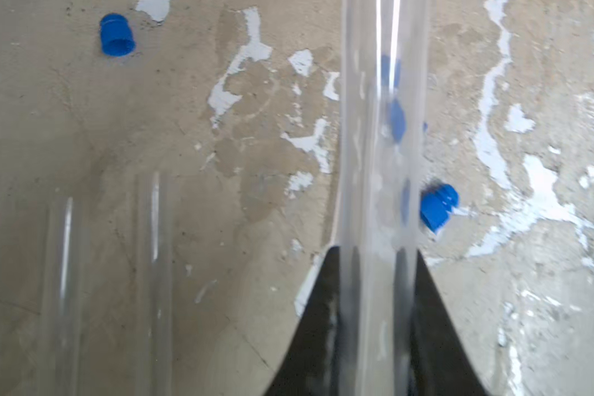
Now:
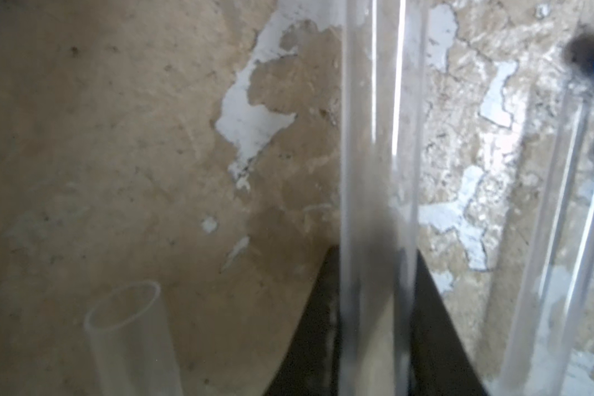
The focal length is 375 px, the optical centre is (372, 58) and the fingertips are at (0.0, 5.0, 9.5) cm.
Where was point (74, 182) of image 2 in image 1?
[144, 125]
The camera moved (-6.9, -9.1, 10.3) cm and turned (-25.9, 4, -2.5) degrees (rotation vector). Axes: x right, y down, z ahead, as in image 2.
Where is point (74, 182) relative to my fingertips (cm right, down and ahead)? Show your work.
Match in image 1: (144, 125)
Lens distortion: small
With the camera's turn undone = (144, 125) rotated by (25.9, -4, 2.5) degrees = (100, -61)
Disparity in y = -61 - 182 = -243 px
Pixels from centre = -61 - 58 = -119 px
Depth = (focal length * move down - pixels from centre * move ahead) / disparity = (375 * (-9.1) - (-119) * 10.3) / (-243) = (-3412.5 - (-1225.7)) / (-243) = -2186.8 / (-243) = 9.0 cm
Right of the camera ≈ -7.2 cm
Down from the camera ≈ 2.8 cm
From the fingertips = (right, down, depth) - fingertips = (-7.2, 2.8, 9.0) - (0.0, 5.0, 9.5) = (-7.2, -2.2, -0.5) cm
Between the fingers? no
